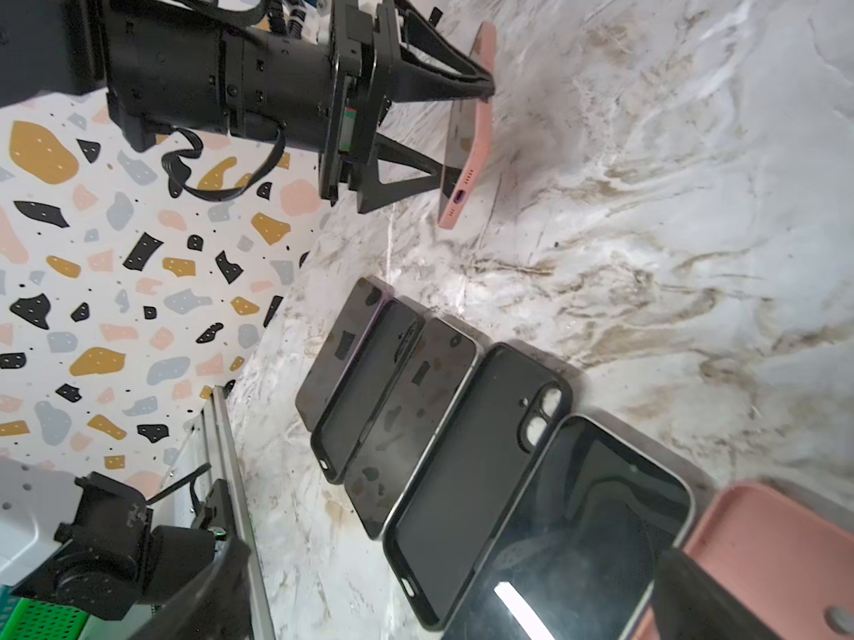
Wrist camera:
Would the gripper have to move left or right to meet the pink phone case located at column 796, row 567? Right
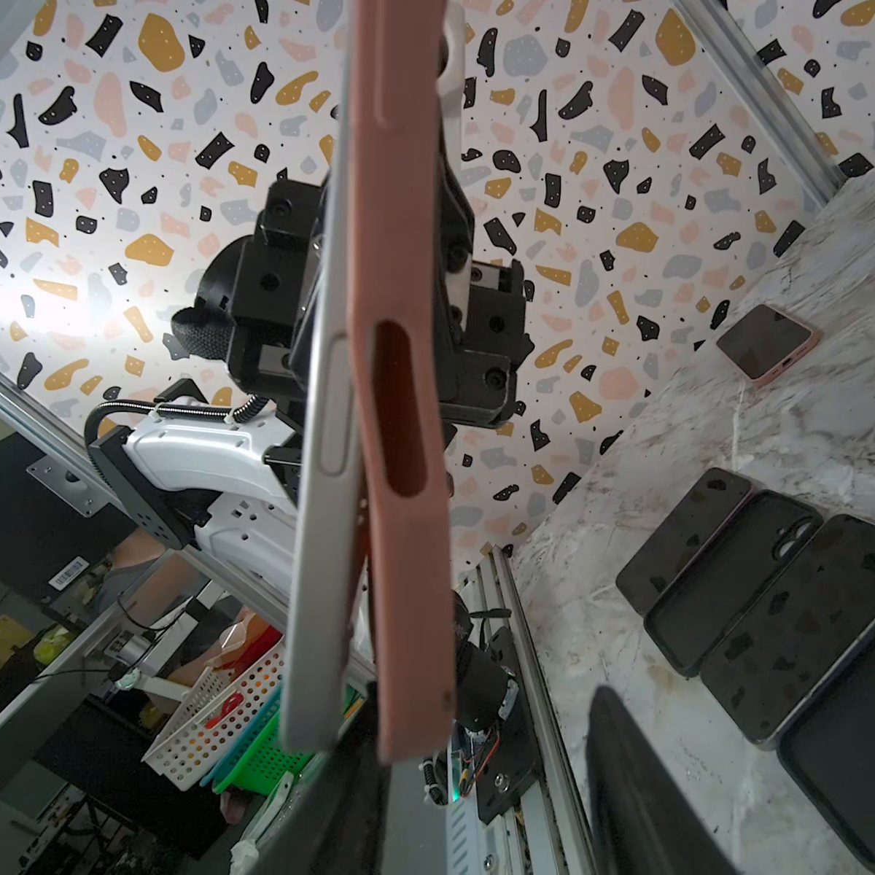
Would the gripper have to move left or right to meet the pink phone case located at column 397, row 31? Left
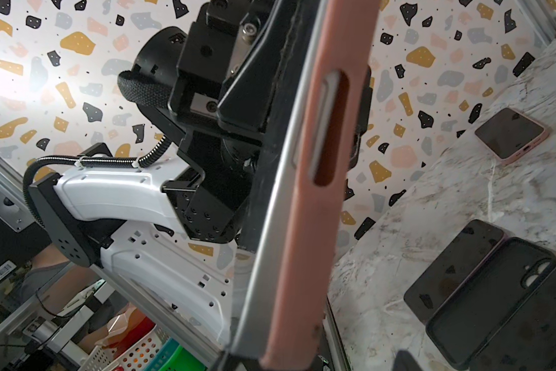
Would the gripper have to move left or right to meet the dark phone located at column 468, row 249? Right
